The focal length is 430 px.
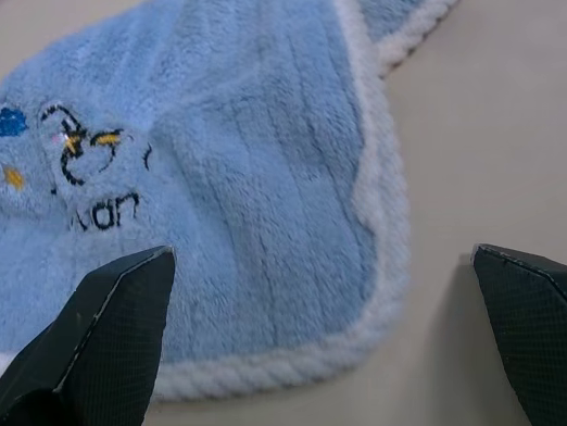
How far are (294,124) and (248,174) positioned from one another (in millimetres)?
19

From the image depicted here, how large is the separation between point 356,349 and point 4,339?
0.324 feet

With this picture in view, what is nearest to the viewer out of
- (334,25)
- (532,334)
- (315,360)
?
(532,334)

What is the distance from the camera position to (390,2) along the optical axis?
0.15 m

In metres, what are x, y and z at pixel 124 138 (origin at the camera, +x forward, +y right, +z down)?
(0.139, -0.051, -0.024)

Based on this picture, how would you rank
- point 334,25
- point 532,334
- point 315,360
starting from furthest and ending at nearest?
1. point 334,25
2. point 315,360
3. point 532,334

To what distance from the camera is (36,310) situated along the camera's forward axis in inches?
4.82

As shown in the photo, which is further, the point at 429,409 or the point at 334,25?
the point at 334,25

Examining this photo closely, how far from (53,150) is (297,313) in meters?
0.10

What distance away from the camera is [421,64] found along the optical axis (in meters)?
0.13

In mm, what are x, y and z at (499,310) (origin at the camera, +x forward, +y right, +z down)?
(90, 46, 21)

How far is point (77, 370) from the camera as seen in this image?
2.30 inches

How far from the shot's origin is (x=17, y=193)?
5.53 inches

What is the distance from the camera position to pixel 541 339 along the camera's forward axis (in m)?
0.07

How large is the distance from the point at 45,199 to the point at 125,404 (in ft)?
0.30

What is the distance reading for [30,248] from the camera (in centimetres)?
13.6

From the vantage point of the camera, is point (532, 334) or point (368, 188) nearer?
point (532, 334)

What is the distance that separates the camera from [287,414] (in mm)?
95

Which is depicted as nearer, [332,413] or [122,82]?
[332,413]

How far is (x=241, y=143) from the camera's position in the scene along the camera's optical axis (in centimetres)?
12.3

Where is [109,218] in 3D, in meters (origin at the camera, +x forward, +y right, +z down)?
(0.127, -0.052, 0.002)

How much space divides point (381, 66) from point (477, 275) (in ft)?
0.23

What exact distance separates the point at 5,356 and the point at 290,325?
3.22 inches
